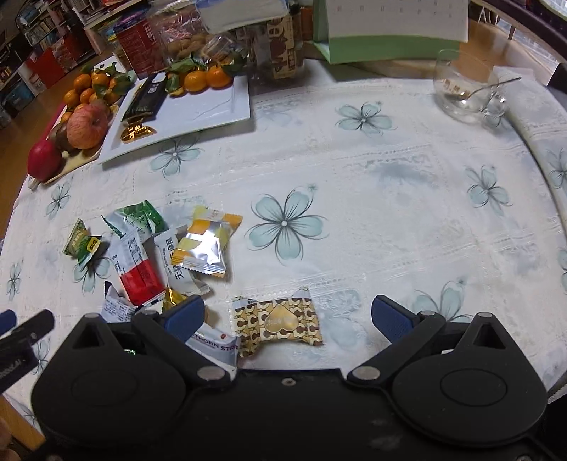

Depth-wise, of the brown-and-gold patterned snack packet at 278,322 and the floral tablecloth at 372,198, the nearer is the brown-and-gold patterned snack packet.
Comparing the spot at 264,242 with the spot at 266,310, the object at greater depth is the spot at 264,242.
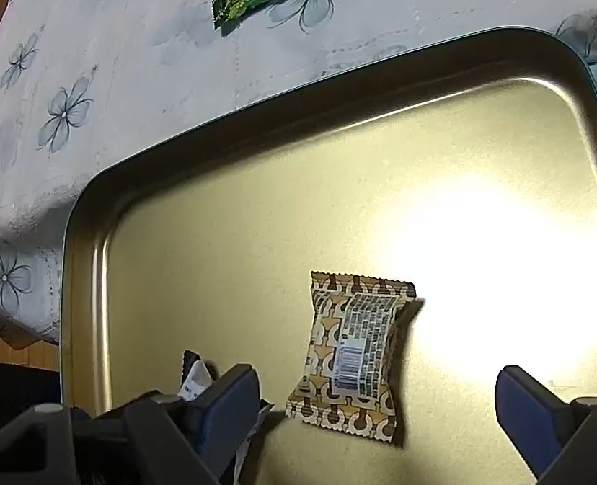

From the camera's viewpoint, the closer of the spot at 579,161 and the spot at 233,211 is the spot at 579,161.
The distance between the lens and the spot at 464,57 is 9.4in.
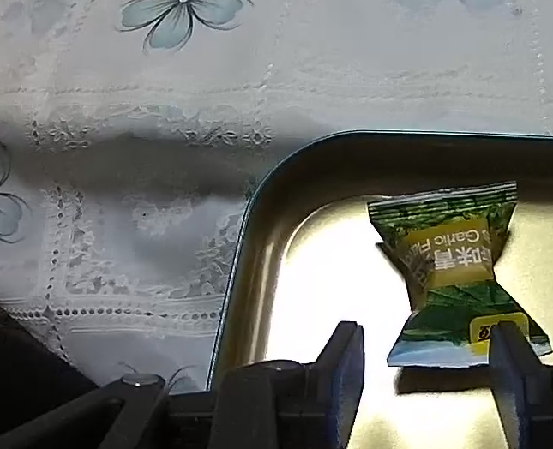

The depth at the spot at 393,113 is 10.6in.
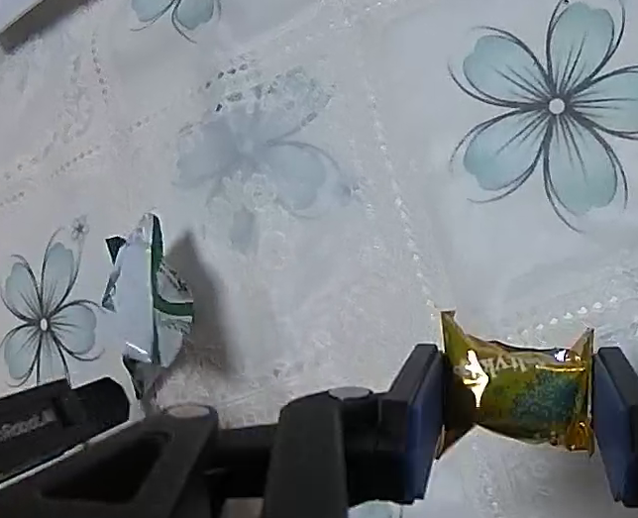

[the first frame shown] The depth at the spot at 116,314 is 8.1in.
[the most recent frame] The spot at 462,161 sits 9.6in from the camera.
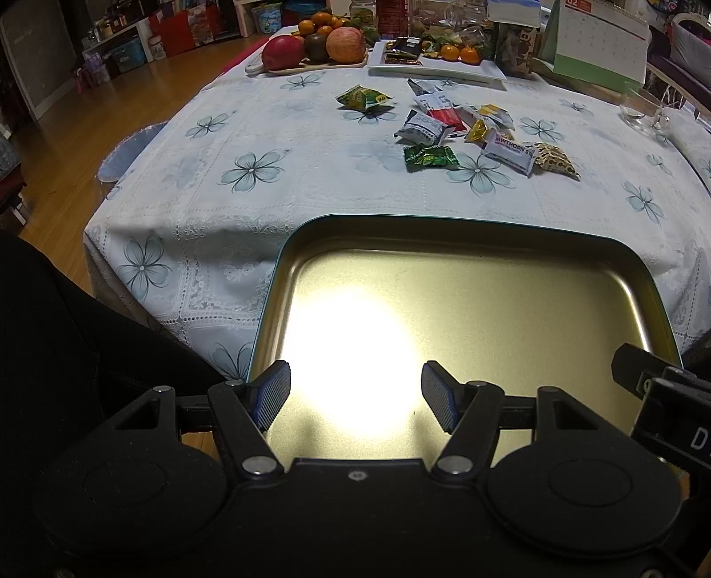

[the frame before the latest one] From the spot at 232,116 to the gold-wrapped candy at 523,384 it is 7.6in.
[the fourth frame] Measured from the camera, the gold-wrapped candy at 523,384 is 5.3in away.
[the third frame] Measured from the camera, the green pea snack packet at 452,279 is 7.7in away.
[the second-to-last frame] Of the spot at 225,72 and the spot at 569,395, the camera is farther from the spot at 225,72.
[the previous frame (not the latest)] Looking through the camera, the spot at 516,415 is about 5.3in away.
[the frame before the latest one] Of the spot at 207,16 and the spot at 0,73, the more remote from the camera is the spot at 0,73.
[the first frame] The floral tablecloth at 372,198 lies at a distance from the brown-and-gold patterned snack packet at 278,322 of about 6.0in.
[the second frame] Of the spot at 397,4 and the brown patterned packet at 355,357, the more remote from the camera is the spot at 397,4.
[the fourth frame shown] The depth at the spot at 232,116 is 11.5in.
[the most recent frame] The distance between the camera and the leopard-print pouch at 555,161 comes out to 12.5in.
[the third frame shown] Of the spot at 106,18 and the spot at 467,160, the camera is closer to the spot at 467,160.
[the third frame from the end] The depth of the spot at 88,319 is 12.3in.
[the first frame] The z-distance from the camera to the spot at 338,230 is 9.8in.
